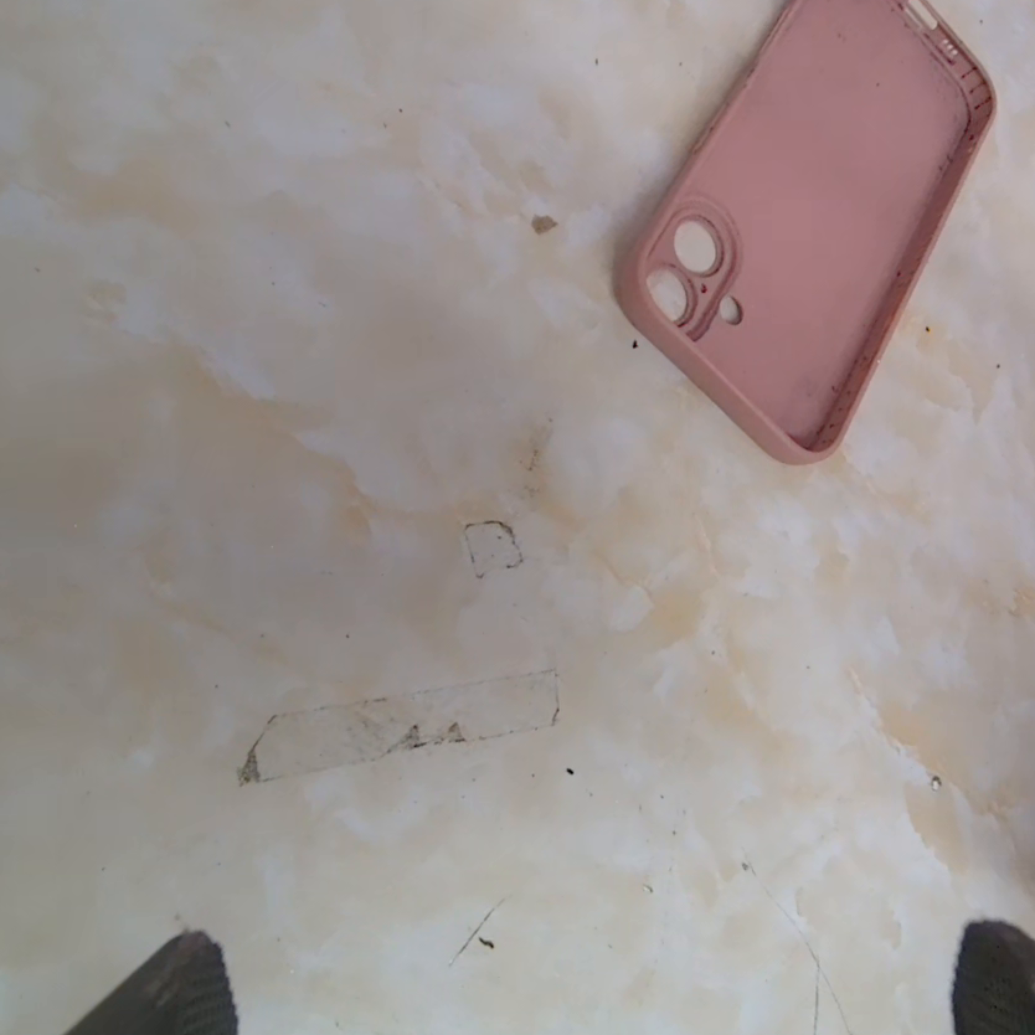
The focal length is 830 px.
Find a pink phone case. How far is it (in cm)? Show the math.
Position in the image: (834, 156)
Endpoints: (710, 126), (923, 263)
Apparent size = sqrt((923 - 710)^2 + (263 - 126)^2) = 253 px
Real size ≈ 7.6 cm
Distance from the camera = focal length * real size / apparent size = 830 * 7.6 / 253 = 24.9 cm
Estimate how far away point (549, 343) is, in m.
0.21
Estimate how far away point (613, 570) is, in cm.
20.5
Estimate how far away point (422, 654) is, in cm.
18.4
